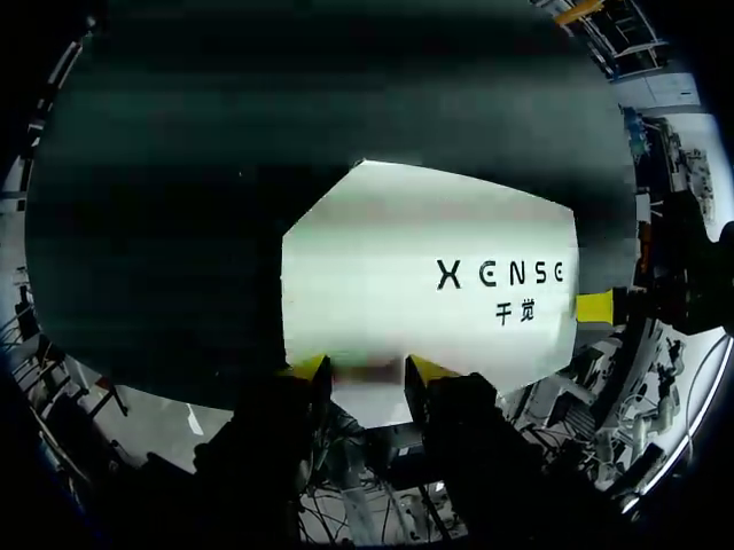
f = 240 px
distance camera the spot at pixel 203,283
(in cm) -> 14.0 cm
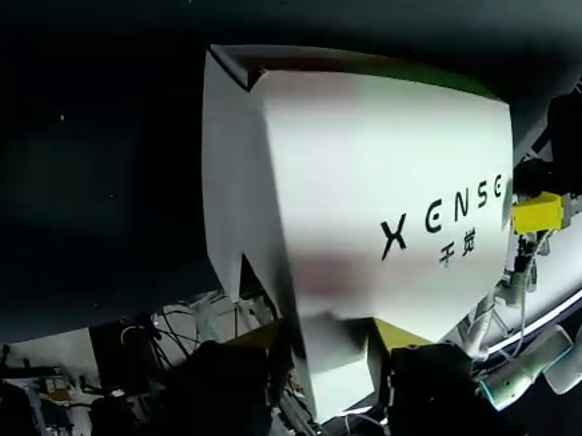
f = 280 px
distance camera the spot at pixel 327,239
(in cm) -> 8.4 cm
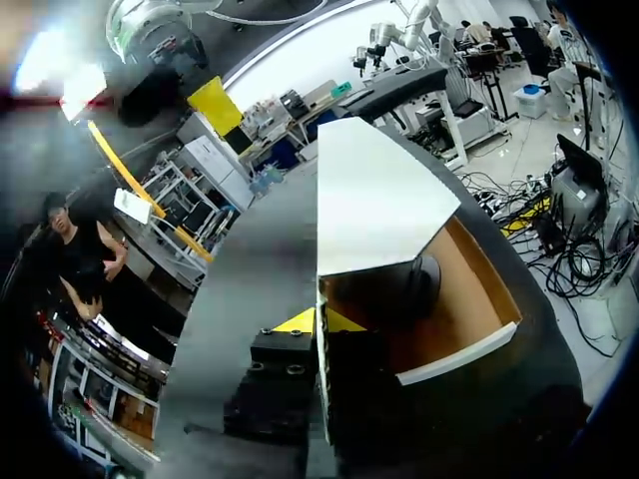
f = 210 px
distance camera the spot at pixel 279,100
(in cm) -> 396.1 cm
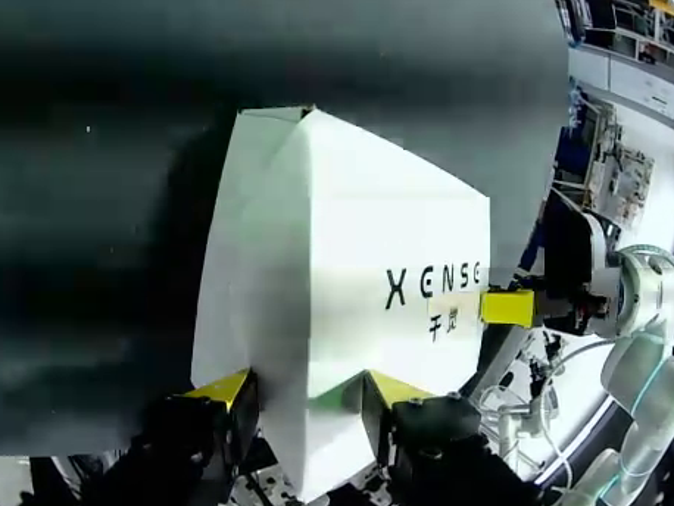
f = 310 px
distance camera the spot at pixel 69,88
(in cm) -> 6.5 cm
